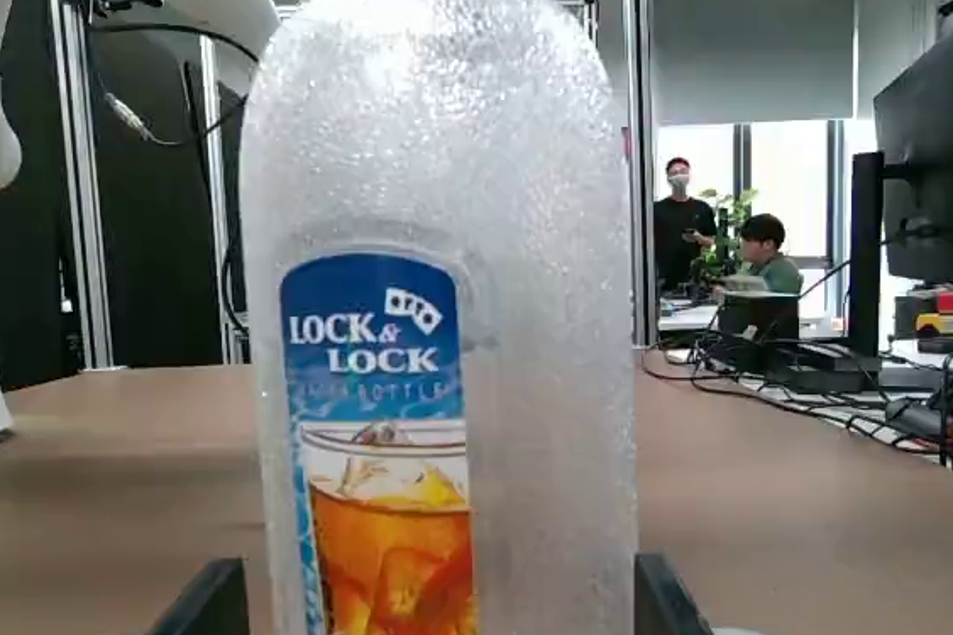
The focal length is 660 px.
(1) Check the wrist cam and decide if the hand goes up or down to aim at the bottle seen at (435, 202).
Solution: up
